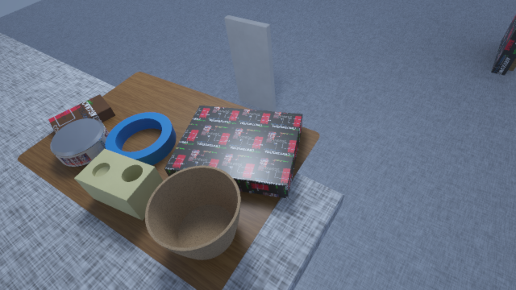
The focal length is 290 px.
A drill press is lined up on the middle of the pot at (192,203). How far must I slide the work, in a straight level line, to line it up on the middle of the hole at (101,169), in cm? 15.9
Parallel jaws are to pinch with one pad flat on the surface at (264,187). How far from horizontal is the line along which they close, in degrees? 1
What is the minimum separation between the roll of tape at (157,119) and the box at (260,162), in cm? 2.6
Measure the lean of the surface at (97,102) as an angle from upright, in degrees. 90
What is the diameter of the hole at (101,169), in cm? 2.4
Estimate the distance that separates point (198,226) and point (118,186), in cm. 11.4
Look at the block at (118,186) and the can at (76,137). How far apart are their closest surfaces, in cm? 4.8
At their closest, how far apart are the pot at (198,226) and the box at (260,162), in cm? 1.8
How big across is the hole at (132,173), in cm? 2.8
